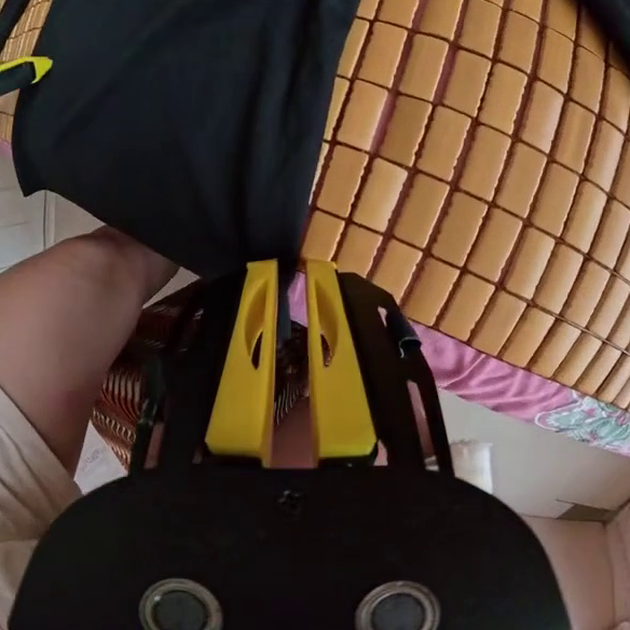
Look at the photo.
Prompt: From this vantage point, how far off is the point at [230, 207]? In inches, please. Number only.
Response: 6.8

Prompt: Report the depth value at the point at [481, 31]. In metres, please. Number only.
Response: 0.101

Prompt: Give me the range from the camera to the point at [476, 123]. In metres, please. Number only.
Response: 0.125

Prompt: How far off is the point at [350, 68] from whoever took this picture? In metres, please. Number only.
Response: 0.128

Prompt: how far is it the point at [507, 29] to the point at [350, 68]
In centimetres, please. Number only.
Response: 9.6

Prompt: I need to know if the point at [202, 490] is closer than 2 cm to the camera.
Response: No.

